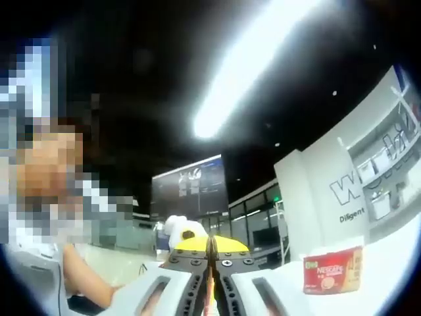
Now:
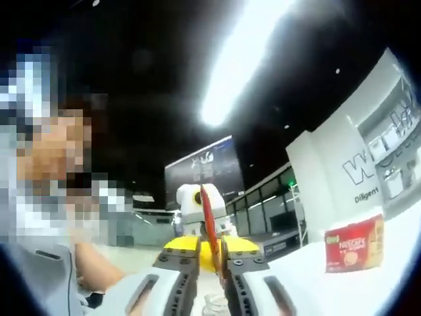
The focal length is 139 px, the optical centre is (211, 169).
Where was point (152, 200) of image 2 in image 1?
[137, 204]
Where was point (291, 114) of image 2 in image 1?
[283, 132]
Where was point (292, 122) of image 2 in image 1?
[283, 141]
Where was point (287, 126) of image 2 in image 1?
[277, 144]
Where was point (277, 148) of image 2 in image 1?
[265, 164]
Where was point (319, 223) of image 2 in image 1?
[302, 240]
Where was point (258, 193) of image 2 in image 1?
[243, 206]
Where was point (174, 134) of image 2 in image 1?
[165, 141]
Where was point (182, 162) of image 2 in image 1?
[170, 175]
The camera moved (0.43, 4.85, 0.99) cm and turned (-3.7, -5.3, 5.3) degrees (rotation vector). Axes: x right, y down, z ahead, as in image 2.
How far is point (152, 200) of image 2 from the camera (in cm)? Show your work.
Match in image 1: (137, 204)
Lens distortion: too large to triangulate
Depth by eye ≈ 454.9 cm
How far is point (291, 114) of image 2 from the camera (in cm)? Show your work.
Match in image 1: (283, 132)
Lens distortion: too large to triangulate
Depth by eye ≈ 202.3 cm
